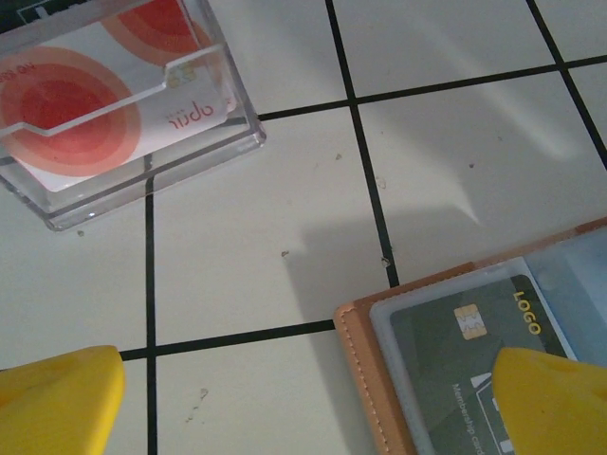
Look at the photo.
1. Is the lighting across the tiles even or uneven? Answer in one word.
Uneven
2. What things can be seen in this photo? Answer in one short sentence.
A clear plastic case with cards, a brown holder with a dark card, and yellow gripper fingers are seen over a tiled surface.
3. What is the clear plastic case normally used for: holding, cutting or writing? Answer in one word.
Holding
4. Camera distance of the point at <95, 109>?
14.5 cm.
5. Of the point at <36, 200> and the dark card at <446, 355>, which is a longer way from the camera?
The point at <36, 200>.
